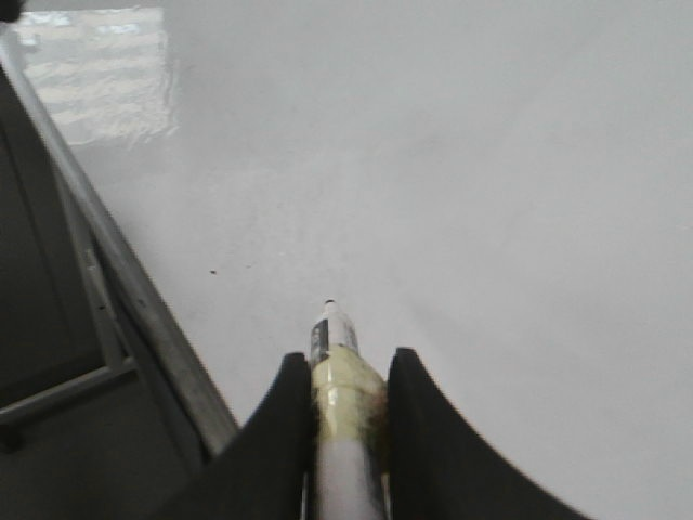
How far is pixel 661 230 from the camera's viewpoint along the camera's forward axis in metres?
0.217

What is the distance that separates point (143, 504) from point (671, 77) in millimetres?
1327

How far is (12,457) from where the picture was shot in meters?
1.283

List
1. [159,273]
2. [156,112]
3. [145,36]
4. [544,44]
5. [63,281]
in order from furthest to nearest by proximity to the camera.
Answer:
[63,281]
[145,36]
[156,112]
[159,273]
[544,44]

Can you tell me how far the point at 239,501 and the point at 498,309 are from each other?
0.194 metres

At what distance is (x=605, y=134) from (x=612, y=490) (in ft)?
0.484

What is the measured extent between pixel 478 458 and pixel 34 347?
1.544 meters

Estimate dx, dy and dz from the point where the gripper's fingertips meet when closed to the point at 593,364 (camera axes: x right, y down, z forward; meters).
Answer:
(0.096, 0.014, 0.096)

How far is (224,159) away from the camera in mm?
375

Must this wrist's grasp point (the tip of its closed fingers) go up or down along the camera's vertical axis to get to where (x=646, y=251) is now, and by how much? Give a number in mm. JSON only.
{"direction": "up", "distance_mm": 31}

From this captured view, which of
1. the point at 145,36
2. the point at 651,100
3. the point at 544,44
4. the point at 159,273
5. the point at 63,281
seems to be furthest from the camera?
the point at 63,281

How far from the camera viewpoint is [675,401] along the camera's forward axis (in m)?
0.197

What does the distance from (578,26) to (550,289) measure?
0.437 feet

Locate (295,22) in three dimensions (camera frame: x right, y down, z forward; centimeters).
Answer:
(-4.0, -16.3, 38.4)

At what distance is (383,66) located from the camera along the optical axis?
1.062 feet

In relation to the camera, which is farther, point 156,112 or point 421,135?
point 156,112

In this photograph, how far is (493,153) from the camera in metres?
0.266

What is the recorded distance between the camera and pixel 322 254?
302 mm

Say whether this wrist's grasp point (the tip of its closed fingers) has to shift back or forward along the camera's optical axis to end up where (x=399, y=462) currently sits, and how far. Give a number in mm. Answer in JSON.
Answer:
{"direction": "back", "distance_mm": 29}

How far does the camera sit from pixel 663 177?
8.75 inches

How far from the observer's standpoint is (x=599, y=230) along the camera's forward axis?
22.8cm

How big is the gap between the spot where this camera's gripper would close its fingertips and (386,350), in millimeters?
146

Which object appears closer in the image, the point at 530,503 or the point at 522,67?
the point at 530,503

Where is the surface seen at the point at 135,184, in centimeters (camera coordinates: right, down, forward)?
(-17.0, -5.1, 42.2)

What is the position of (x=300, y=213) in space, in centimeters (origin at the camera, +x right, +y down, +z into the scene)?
(-3.1, -2.1, 32.1)

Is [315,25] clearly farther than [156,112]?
No

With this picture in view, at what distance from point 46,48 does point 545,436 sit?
65.4 centimetres
